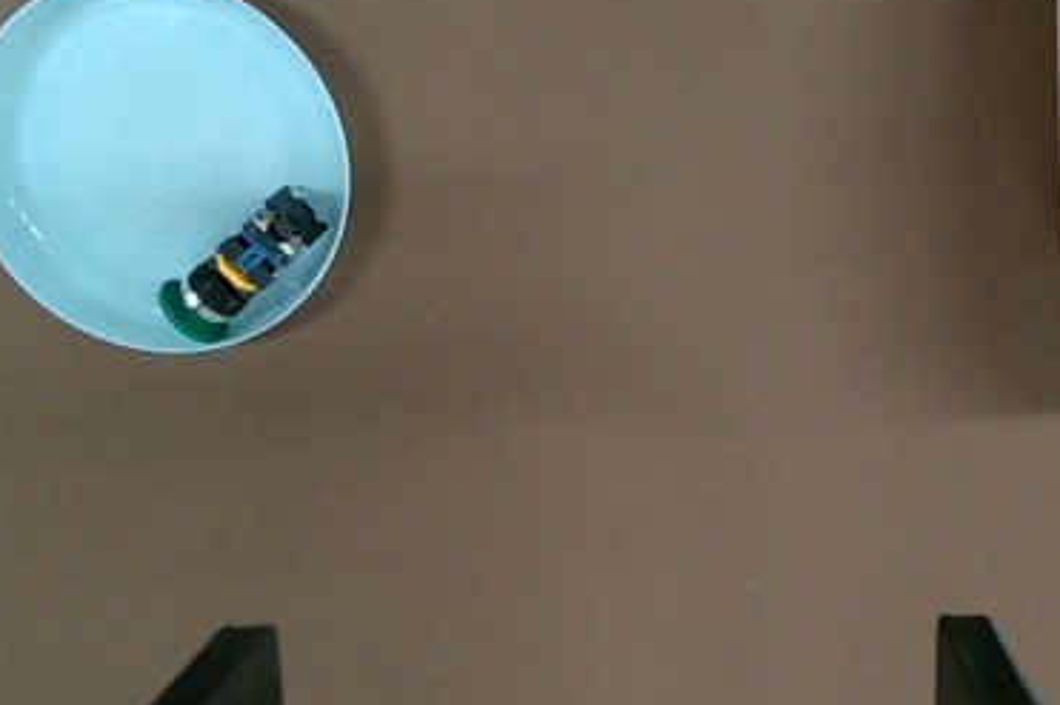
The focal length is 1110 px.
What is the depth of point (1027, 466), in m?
0.578
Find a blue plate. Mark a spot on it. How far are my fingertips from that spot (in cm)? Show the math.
Where the fingertips would meet: pixel (616, 639), depth ≈ 16.4 cm
Blue plate: pixel (141, 109), depth ≈ 53.6 cm
Ahead = object depth − fingertip depth = 53.6 − 16.4 = 37.2 cm
Right of the fingertips ≈ -25.5 cm
Down from the fingertips ≈ -11.6 cm
Total distance = √(ahead² + right² + down²) = √(37.2² + (-25.5)² + (-11.6)²) = 46.6 cm
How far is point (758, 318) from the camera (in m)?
0.560
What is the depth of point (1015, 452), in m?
0.576
